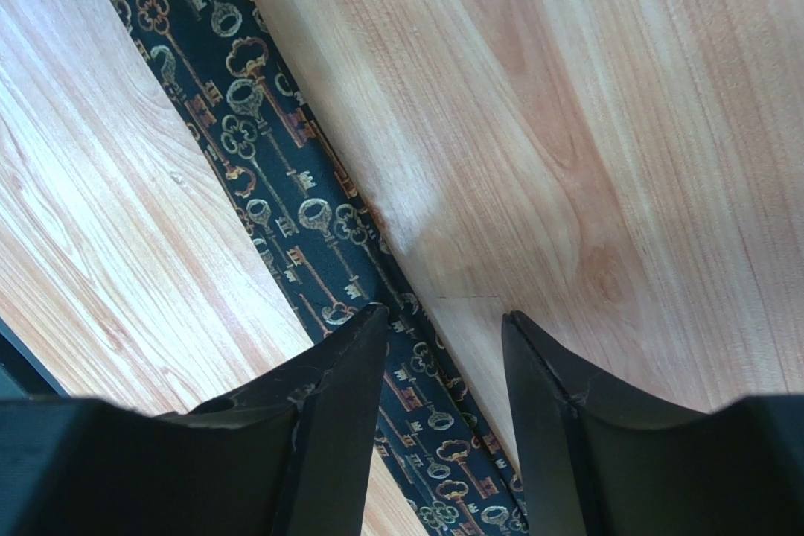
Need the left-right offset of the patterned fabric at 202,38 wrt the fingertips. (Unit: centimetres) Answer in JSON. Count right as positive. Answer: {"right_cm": -6.4}
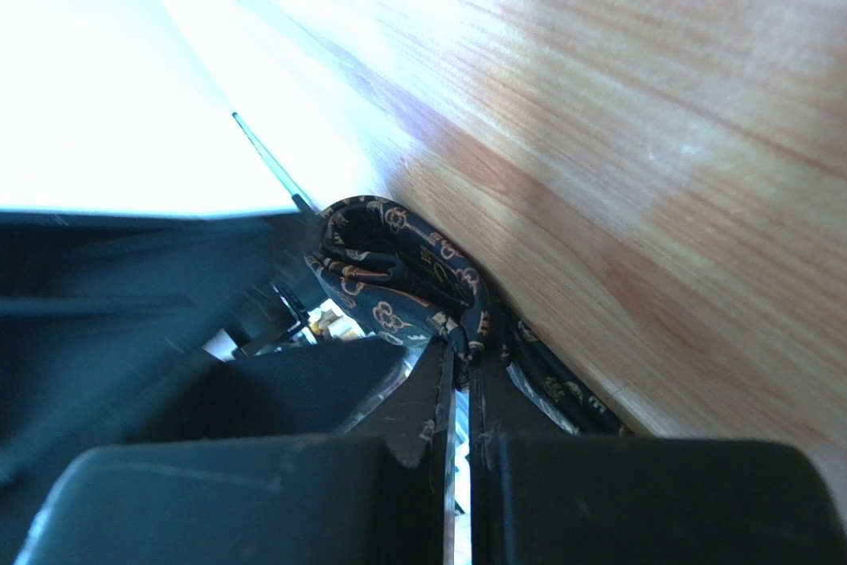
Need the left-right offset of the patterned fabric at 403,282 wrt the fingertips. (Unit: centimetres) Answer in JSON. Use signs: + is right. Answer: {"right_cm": -1.8}
